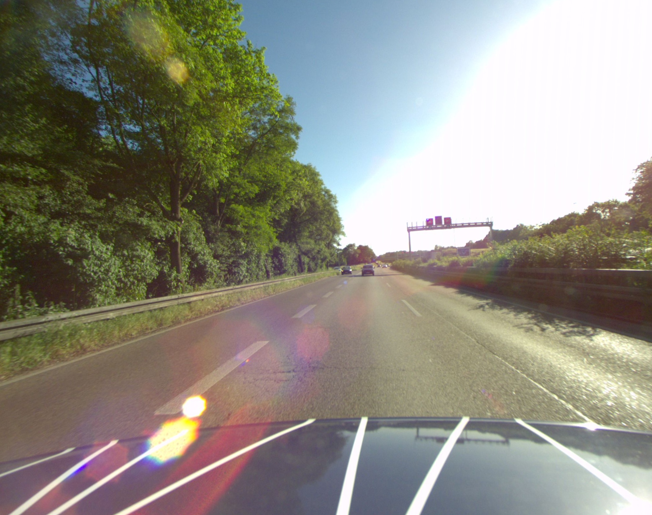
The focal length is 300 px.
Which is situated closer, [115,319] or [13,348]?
[13,348]

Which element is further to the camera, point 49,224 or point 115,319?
point 49,224

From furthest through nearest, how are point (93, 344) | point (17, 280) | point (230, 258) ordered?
1. point (230, 258)
2. point (17, 280)
3. point (93, 344)

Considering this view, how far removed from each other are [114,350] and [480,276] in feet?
52.8

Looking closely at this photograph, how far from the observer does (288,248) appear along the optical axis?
103 feet

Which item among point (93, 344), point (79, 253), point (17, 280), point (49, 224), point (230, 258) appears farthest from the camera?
point (230, 258)

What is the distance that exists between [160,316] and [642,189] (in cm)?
5370

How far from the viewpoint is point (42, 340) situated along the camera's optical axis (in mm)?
6455

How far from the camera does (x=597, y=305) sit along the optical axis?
738 cm

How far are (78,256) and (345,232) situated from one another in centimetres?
5646

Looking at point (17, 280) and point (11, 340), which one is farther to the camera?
point (17, 280)

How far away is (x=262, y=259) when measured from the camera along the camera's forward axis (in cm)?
2548

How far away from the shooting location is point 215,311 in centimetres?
1163

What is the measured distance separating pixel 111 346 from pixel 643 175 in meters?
66.8

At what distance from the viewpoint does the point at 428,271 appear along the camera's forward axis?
30605mm

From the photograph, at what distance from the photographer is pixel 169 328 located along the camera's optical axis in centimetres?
909

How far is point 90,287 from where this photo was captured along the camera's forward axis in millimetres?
9988

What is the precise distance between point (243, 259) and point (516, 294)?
18.0 metres

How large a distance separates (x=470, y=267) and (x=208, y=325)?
16823 millimetres

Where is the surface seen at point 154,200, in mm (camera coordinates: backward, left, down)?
(-13759, 6997, -2366)

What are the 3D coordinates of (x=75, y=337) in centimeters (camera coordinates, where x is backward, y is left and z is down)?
(-659, 484, 160)

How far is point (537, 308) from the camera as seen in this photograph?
917 cm

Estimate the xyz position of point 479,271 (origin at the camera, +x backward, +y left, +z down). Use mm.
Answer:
(-16159, -8933, 786)
